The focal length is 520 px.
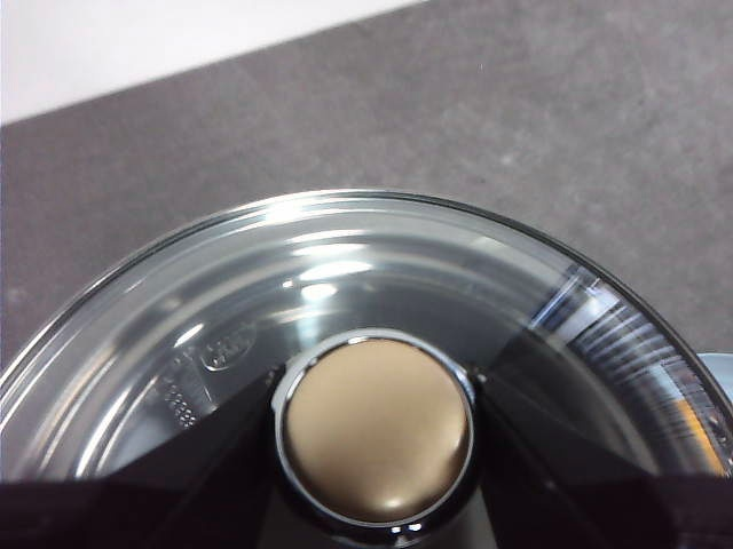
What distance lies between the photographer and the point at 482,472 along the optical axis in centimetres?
11.0

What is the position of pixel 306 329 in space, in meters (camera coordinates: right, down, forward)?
(-0.023, 0.018, 0.173)

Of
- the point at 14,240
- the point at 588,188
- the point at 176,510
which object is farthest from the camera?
the point at 588,188

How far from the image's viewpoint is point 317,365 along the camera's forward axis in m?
0.104

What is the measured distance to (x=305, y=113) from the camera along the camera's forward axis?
51.0 centimetres

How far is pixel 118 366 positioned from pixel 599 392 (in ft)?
0.471

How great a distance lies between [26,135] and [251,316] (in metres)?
0.433

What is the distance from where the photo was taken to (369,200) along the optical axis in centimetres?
17.9

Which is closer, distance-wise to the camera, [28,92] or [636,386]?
[636,386]

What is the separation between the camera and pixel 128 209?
0.423m

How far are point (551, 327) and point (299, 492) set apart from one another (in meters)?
0.103

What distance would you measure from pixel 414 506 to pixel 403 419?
1.5cm

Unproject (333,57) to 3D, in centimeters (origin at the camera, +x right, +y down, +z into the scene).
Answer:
(-4.5, -23.8, 57.1)

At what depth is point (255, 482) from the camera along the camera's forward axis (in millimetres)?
103

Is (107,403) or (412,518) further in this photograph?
(107,403)

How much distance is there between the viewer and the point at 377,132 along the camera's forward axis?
0.498 m

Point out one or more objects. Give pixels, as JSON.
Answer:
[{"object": "glass lid", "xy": [230, 310]}]

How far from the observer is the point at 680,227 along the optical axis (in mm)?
443
